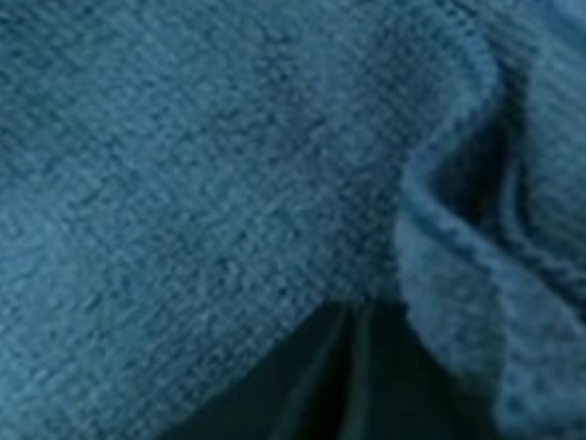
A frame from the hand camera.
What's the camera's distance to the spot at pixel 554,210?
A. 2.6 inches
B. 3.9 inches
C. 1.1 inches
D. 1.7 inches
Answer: B.
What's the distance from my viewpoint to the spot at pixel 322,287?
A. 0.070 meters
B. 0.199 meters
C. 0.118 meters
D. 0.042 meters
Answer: C.
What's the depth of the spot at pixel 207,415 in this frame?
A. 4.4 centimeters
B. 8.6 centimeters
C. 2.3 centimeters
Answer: B.
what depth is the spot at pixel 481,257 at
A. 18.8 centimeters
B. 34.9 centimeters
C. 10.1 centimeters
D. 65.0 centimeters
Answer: C.
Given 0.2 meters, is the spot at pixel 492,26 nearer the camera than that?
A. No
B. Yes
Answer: B.
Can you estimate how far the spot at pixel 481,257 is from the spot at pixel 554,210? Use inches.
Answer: 0.4 inches
